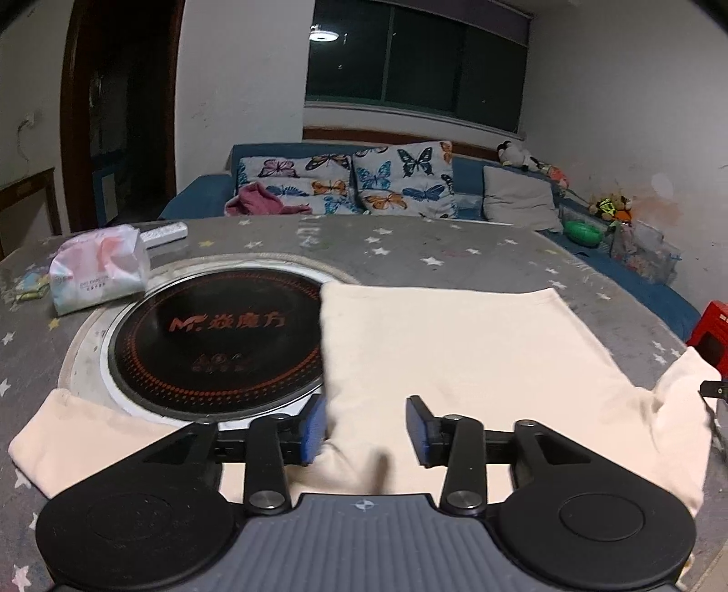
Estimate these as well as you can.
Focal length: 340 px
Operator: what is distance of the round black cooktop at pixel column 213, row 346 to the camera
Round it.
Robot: About 26 cm
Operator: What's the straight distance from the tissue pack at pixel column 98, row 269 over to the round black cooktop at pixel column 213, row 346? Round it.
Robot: About 17 cm
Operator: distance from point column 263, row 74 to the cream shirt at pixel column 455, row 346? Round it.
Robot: About 198 cm
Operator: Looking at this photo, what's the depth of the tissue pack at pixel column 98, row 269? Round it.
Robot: About 27 cm
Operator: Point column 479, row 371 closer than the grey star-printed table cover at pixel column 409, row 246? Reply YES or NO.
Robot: YES
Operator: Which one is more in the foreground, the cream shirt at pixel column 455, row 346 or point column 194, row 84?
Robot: The cream shirt at pixel column 455, row 346
